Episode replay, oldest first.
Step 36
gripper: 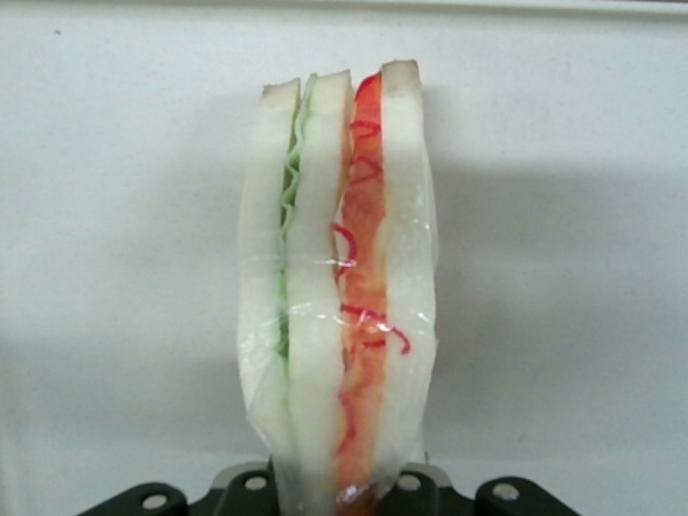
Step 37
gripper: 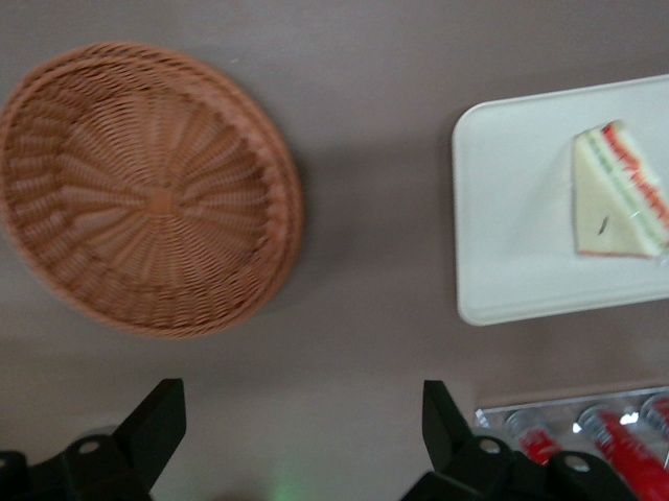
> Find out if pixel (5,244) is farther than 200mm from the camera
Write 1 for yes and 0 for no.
1
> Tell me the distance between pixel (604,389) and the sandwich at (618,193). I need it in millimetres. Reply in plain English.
About 327mm.
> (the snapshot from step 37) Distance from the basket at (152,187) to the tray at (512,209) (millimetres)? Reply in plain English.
~397mm
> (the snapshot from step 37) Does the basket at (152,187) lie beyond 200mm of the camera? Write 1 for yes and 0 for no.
1
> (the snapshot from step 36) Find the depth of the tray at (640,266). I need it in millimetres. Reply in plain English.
It's about 218mm away.
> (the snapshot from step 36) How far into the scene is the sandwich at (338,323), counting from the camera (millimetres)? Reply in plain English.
That's 126mm.
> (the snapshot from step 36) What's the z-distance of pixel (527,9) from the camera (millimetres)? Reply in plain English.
About 193mm.
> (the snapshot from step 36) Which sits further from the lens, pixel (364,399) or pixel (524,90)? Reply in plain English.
The more distant is pixel (524,90).
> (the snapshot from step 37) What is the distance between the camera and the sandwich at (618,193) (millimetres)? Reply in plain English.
It's roughly 397mm from the lens.
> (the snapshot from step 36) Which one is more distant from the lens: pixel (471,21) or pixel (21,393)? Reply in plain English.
Probably pixel (21,393).
